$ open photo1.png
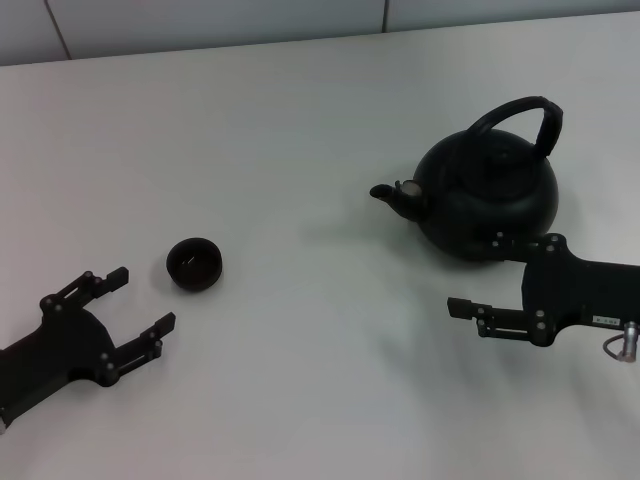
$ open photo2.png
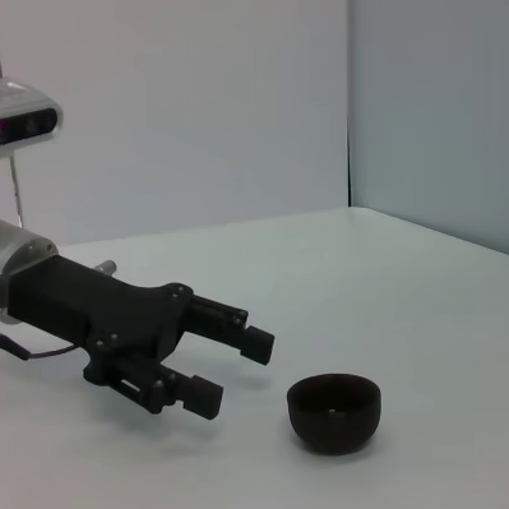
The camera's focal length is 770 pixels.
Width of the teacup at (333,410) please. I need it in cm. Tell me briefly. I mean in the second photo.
Looks like 4.8 centimeters.
